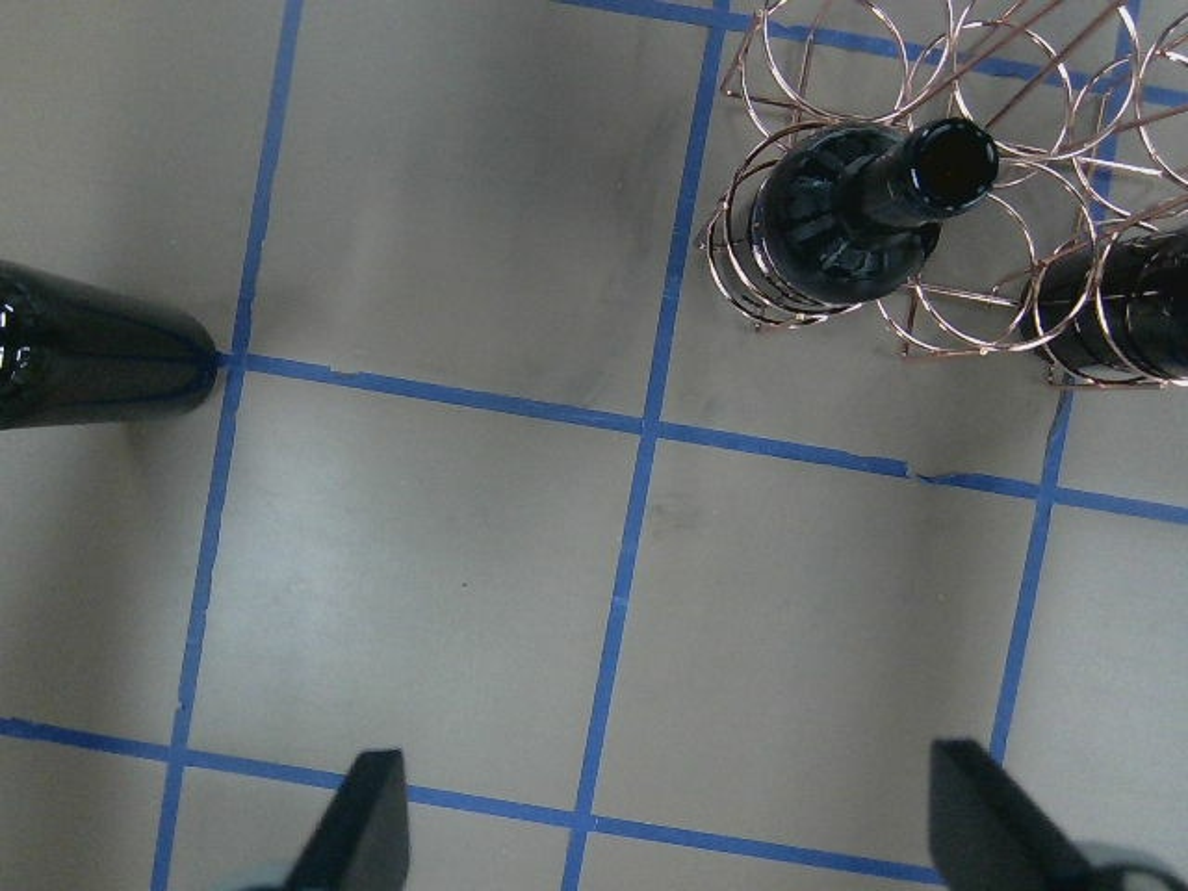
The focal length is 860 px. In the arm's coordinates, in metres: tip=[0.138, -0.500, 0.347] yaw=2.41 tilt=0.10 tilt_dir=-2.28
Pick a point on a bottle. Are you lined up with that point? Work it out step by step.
Bottle: at (851, 205)
Going straight down, the gripper lands at: (623, 550)
Offset right in the image ≈ 0.081 m
Offset up in the image ≈ 0.146 m
Image right, in the arm's axes = (cos(yaw), sin(yaw)) = (cos(2.41), sin(2.41)) = (-0.744, 0.668)
Image up, in the arm's axes = (-sin(yaw), cos(yaw)) = (-0.668, -0.744)
Move = offset right × image right + offset up × image up = 0.081 × (-0.744, 0.668) + 0.146 × (-0.668, -0.744) = (-0.158, -0.055) m
Target = tip + move = (0.138, -0.500) + (-0.158, -0.055) = (-0.020, -0.555) m
Length of the move = √((-0.158)² + (-0.055)²) = 0.167 m
Lined up (within 0.02 m)? 0.167 ≥ 0.02, so no
